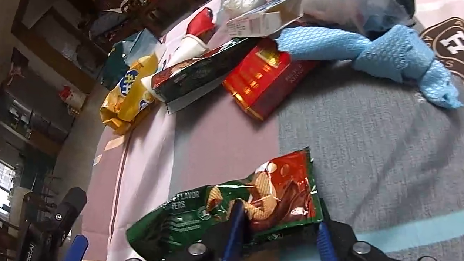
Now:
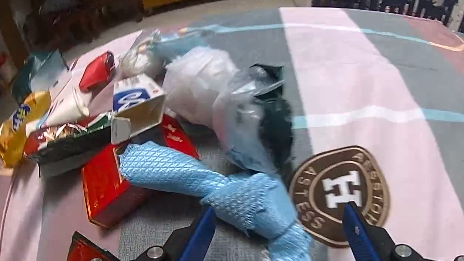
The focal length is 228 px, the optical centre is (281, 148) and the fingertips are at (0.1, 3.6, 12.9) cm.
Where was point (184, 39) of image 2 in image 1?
out of view
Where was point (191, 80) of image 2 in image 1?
out of view
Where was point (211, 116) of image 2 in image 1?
[342, 2]
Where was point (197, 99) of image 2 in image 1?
out of view
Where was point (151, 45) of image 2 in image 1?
out of view
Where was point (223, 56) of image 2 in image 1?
out of view
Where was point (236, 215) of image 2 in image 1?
[391, 58]
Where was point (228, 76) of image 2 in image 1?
out of view
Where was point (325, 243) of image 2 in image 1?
[460, 78]
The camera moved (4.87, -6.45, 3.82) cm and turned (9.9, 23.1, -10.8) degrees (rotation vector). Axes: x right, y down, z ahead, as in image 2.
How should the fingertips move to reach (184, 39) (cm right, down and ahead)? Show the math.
In image 1: out of view, so can't triangulate
Depth: about 21.3 cm
Right of the camera: about -10.6 cm
Down from the camera: about -11.9 cm
From the fingertips = (right, down, depth) - fingertips = (-10.6, -11.9, 21.3) - (0.1, 3.6, 12.9) = (-10.7, -15.5, 8.4) cm
If I closed now, would that point be between the fingertips? no
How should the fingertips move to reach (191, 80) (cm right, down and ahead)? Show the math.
In image 1: out of view, so can't triangulate
Depth: about 14.7 cm
Right of the camera: about -6.4 cm
Down from the camera: about -4.7 cm
From the fingertips = (right, down, depth) - fingertips = (-6.4, -4.7, 14.7) - (0.1, 3.6, 12.9) = (-6.5, -8.3, 1.8) cm
If I closed now, would that point be between the fingertips? no
